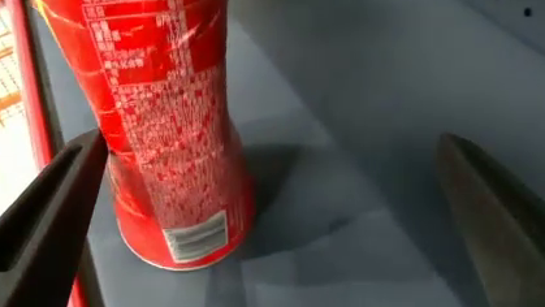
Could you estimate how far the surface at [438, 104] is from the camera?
11 in.
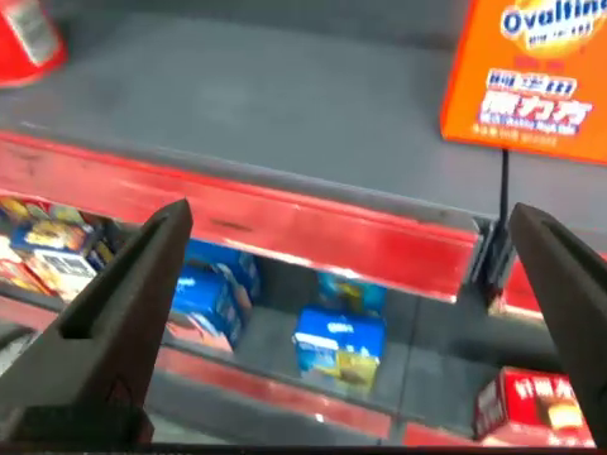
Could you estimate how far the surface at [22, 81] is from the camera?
11 in.
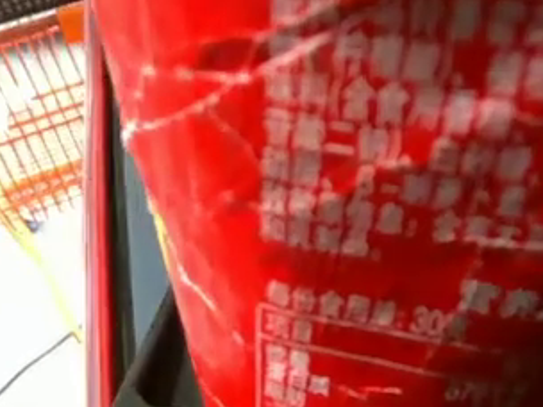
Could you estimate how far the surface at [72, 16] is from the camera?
27 in.
